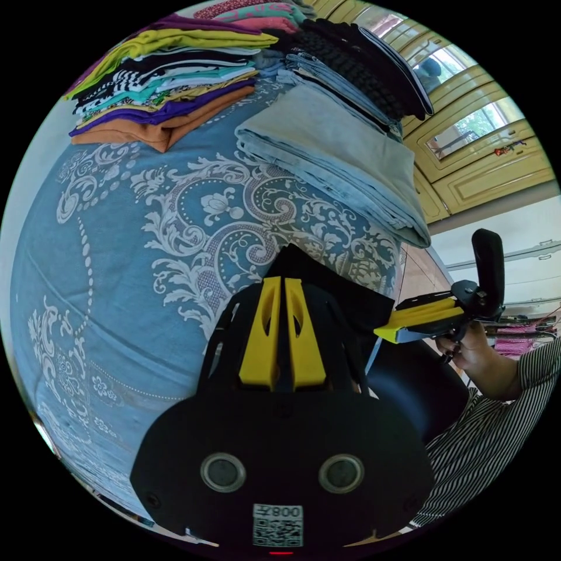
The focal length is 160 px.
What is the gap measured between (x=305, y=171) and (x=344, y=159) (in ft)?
0.439

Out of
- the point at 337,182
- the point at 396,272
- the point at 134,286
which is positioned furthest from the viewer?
the point at 396,272

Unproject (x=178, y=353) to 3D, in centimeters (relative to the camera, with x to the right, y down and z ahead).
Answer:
(-25.2, 16.4, 33.3)

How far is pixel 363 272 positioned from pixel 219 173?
50.4 cm

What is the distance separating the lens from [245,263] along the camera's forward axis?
1.245 ft

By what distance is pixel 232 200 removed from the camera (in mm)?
378

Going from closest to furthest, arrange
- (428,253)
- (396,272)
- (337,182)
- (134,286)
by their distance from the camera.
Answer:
1. (134,286)
2. (337,182)
3. (396,272)
4. (428,253)

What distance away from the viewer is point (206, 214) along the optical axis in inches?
14.13

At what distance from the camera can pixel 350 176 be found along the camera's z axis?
0.373m

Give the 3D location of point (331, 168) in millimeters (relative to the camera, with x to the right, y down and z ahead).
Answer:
(132, -319, 368)

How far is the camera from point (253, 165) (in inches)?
15.71

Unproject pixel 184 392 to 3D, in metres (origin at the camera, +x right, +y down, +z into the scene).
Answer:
(-0.253, 0.275, 0.326)

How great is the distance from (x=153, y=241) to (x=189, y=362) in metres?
0.311

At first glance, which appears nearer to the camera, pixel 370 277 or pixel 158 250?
pixel 158 250

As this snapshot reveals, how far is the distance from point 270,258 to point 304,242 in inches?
4.04

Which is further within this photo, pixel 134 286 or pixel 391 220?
pixel 391 220

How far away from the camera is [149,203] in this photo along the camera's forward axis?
0.321 m

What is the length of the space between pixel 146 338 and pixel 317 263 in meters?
0.472

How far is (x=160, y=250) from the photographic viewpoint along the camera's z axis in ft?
1.087

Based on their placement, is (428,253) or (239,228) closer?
(239,228)

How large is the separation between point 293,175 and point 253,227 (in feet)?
0.716

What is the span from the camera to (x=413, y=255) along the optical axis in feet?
7.031

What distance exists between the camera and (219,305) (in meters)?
0.368
